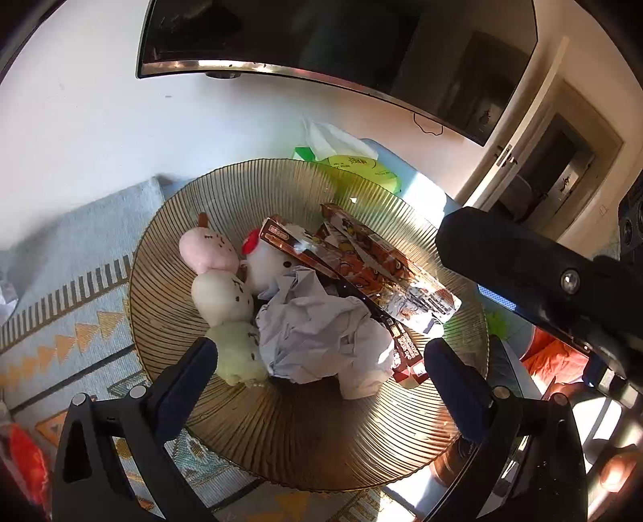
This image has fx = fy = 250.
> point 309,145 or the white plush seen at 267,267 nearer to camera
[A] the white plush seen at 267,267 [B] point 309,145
[A]
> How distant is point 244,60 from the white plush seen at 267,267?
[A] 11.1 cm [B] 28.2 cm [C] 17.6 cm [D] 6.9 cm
[C]
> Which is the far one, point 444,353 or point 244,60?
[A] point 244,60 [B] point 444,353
[A]
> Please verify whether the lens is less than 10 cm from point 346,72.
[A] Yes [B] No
[B]
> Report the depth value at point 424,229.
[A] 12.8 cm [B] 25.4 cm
[B]
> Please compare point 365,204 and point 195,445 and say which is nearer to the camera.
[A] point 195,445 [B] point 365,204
[A]
